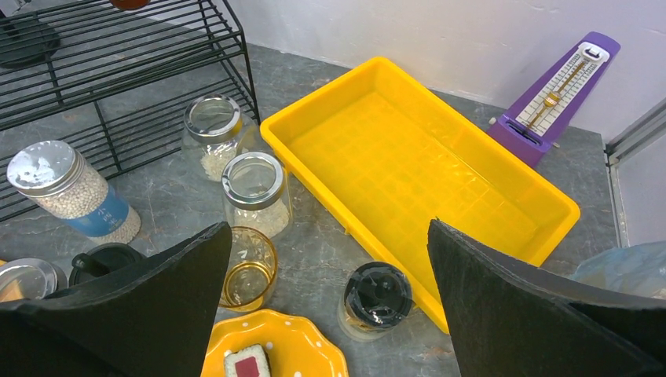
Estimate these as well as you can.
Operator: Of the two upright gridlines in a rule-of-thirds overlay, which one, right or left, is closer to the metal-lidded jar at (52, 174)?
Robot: left
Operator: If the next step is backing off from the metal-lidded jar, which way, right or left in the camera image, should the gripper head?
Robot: right
